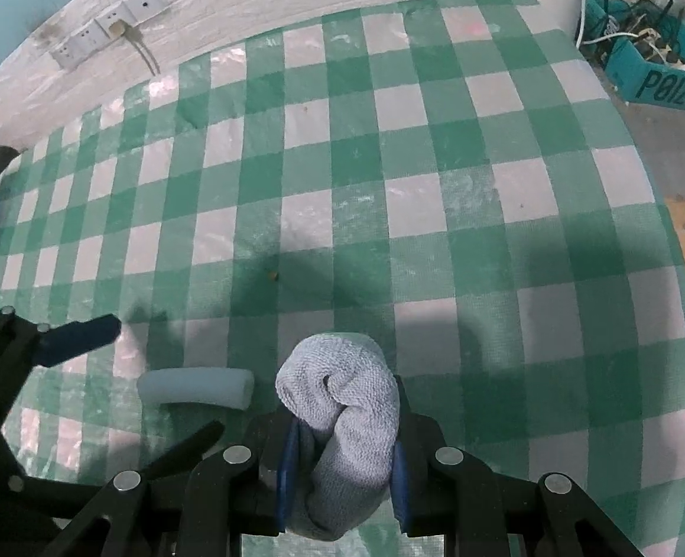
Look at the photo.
How far into the scene is the rolled grey towel, counting from the camera in mm? Answer in a sentence. (Use "missing" if it's out of view.)
Answer: It's about 90 millimetres away.
Depth estimate for the spot at x=229, y=79, please. [mm] Tell me briefly.
Answer: Looks like 237 millimetres.
